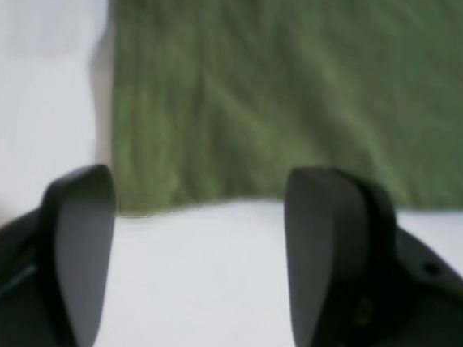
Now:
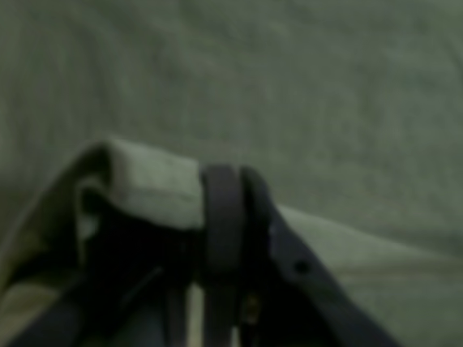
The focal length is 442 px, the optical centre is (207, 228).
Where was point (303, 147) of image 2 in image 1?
out of view
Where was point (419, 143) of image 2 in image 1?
out of view
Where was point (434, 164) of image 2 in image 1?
out of view
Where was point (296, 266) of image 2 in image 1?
on the gripper
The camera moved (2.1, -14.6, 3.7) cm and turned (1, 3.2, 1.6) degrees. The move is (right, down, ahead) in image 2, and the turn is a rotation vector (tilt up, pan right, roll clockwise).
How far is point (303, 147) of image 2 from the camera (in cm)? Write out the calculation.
Same point in image 1: out of view, so can't triangulate
Depth ≈ 21.4 cm
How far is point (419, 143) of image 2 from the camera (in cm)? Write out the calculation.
Same point in image 1: out of view, so can't triangulate
Depth ≈ 22.6 cm
